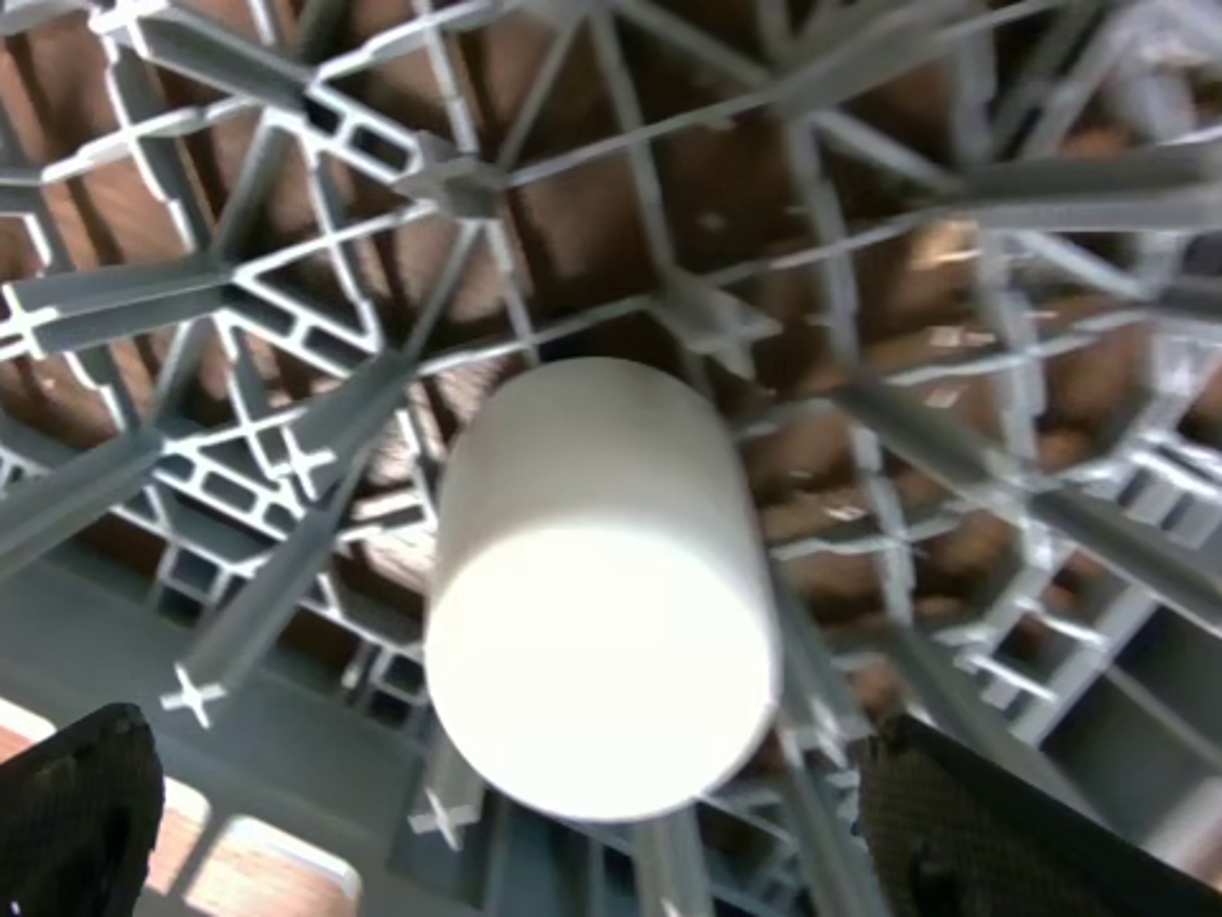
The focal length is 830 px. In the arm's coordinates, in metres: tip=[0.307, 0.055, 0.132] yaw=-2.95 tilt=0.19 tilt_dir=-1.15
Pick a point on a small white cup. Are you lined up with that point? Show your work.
Small white cup: pixel (599, 592)
Where the gripper would land: (514, 615)
Error right in the picture: about 0.013 m
Error up in the picture: about 0.005 m
Picture right, in the arm's axes = (cos(yaw), sin(yaw)) = (cos(-2.95), sin(-2.95)) = (-0.982, -0.190)
Picture up, in the arm's axes = (-sin(yaw), cos(yaw)) = (0.190, -0.982)
Move = error right * picture right + error up * picture up = 0.013 * (-0.982, -0.190) + 0.005 * (0.190, -0.982) = (-0.012, -0.007) m
Goal = tip + move = (0.307, 0.055) + (-0.012, -0.007) = (0.295, 0.048) m
Length of the move = sqrt((-0.012)^2 + (-0.007)^2) = 0.014 m
Lined up (within 0.02 m)? 0.014 < 0.02, so yes
